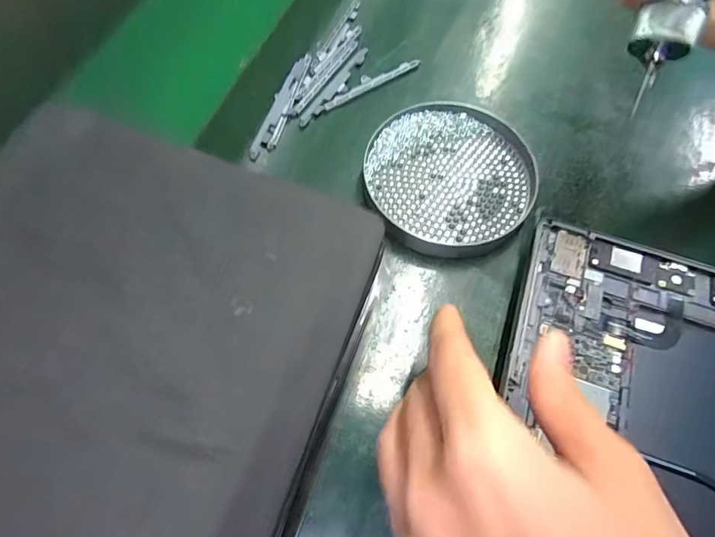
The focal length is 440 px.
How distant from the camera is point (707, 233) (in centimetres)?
30.2

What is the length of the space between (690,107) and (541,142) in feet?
0.406

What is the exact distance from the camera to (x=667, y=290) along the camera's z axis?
0.252 m

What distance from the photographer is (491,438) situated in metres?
0.129

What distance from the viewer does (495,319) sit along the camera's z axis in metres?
0.269

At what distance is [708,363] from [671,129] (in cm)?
19.0

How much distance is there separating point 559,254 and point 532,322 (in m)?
0.047

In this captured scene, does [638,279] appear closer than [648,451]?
No

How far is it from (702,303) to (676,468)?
0.311ft

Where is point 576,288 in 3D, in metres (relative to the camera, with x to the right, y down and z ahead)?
(0.125, 0.011, 0.251)

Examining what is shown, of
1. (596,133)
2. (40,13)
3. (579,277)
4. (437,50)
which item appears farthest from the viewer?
(40,13)

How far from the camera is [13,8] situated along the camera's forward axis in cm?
86.0

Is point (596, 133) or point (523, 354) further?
point (596, 133)

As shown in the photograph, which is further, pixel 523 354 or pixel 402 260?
pixel 402 260

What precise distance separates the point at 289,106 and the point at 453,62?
142 millimetres

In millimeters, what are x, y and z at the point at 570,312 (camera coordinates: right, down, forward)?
(119, 24, 245)

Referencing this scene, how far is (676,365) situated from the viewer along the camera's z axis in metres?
0.236

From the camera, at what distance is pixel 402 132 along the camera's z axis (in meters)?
0.311

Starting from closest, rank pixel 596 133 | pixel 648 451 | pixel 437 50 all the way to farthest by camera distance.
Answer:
pixel 648 451
pixel 596 133
pixel 437 50

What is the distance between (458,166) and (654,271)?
136mm

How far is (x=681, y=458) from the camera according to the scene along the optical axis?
215mm

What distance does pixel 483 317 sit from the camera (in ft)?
0.885

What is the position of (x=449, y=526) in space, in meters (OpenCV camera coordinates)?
(0.027, 0.074, 0.127)
